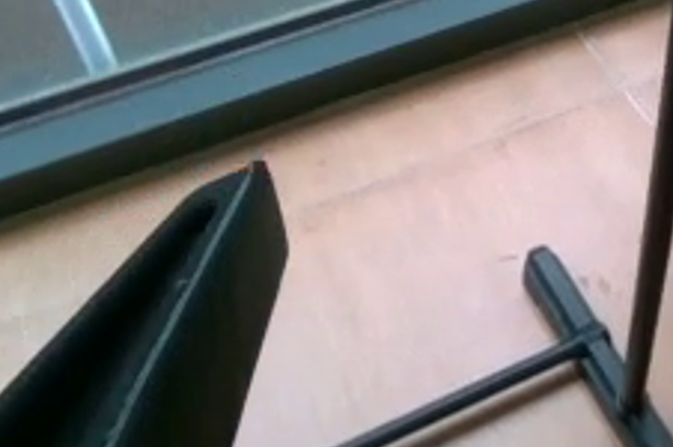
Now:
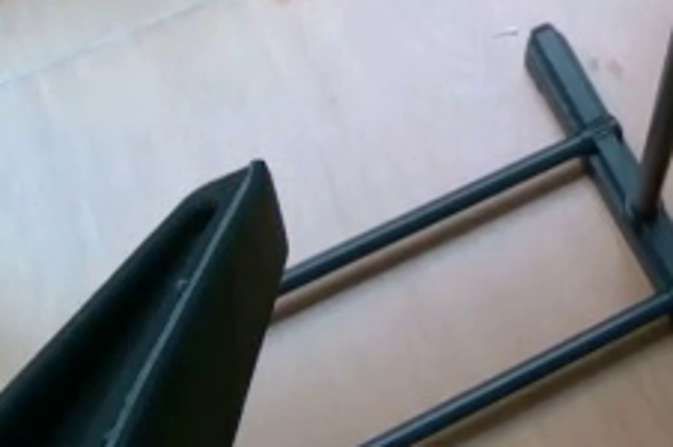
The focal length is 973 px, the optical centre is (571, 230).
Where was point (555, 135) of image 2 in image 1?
[550, 341]
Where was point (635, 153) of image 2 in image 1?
[622, 350]
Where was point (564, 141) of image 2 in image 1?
[558, 345]
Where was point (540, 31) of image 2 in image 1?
[536, 252]
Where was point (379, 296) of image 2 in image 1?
out of view
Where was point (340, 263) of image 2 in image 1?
out of view
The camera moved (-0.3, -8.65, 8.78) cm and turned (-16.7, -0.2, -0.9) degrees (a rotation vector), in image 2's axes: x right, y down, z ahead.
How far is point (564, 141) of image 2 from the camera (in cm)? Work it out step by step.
Same point in image 1: (558, 345)
Lens distortion: small
Corrected for the turn = (558, 345) rotated by (16.7, 0.2, 0.9) degrees = (562, 59)
Parallax in y = 59 - 141 = -82 px
Pixels from centre = 59 - 230 = -171 px
Depth = (focal length × move down - pixels from centre × move ahead) / parallax = (973 × (-8.65) - (-171) × 8.78) / (-82) = (-8416.45 - (-1501.38)) / (-82) = -6915.07 / (-82) = 84.3 cm
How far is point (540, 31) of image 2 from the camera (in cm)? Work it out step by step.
Same point in image 1: (536, 252)
Lens distortion: small
Corrected for the turn = (536, 252) rotated by (16.7, 0.2, 0.9) degrees = (540, -39)
Parallax in y = -39 - 31 = -70 px
Pixels from centre = -39 - 230 = -269 px
Depth = (focal length × move down - pixels from centre × move ahead) / parallax = (973 × (-8.65) - (-269) × 8.78) / (-70) = (-8416.45 - (-2361.82)) / (-70) = -6054.63 / (-70) = 86.5 cm
